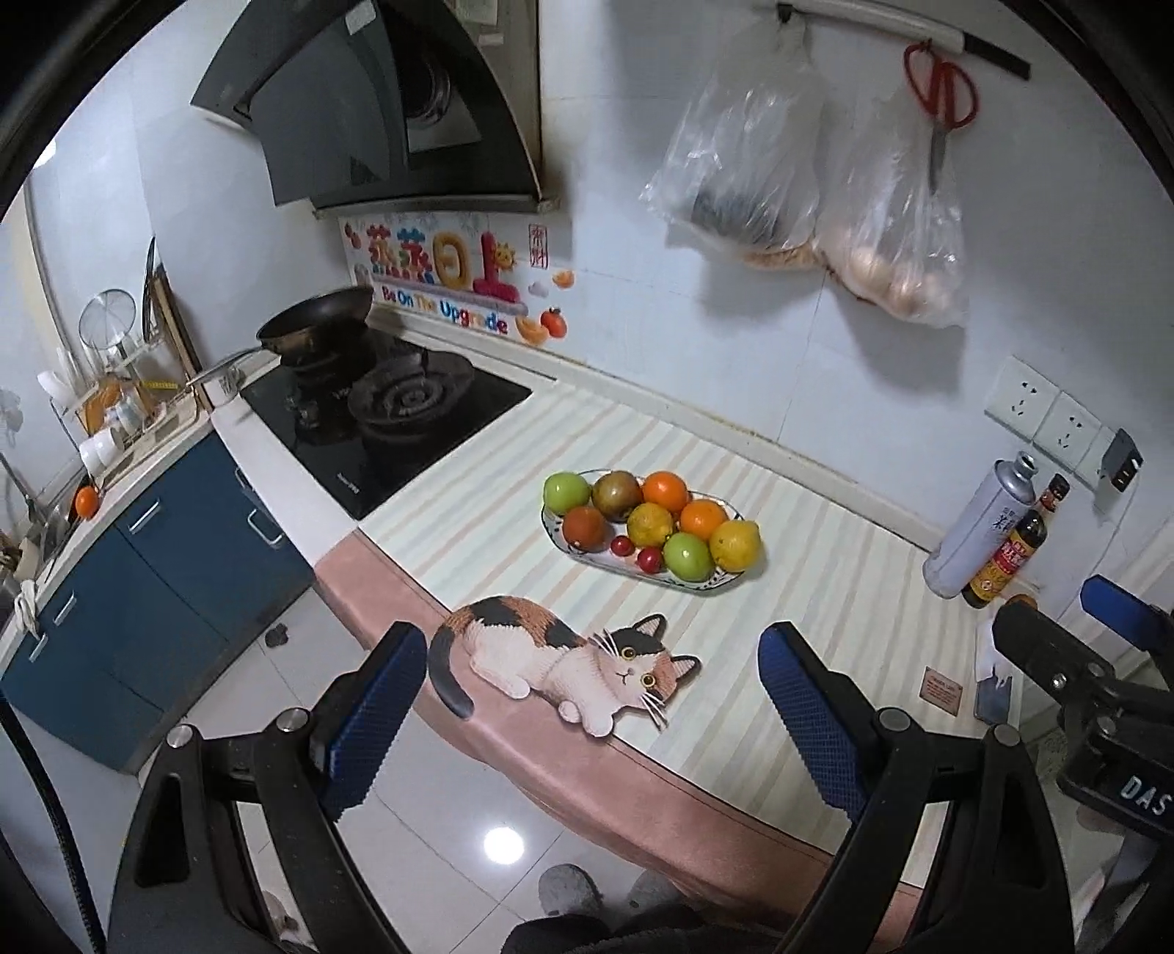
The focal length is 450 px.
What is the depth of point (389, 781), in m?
0.977
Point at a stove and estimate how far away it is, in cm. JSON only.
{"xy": [360, 461], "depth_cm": 69.9}
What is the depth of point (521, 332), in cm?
86.0
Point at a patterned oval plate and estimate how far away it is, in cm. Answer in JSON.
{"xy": [621, 564], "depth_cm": 55.6}
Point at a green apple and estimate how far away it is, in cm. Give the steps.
Pixel: (564, 492)
Endpoints: (544, 502), (585, 480)
Span in the image = sqrt((585 - 544)^2 + (502 - 480)^2) = 47 px
Real span: about 5.9 cm
Depth = focal length * real span / span in the image = 450 * 5.9 / 47 = 56.5 cm
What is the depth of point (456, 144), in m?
0.513
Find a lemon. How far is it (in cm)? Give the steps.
Pixel: (735, 544)
Endpoints: (735, 519), (735, 572)
Span in the image = 572 - 519 = 53 px
Real span: about 6.1 cm
Depth = focal length * real span / span in the image = 450 * 6.1 / 53 = 51.8 cm
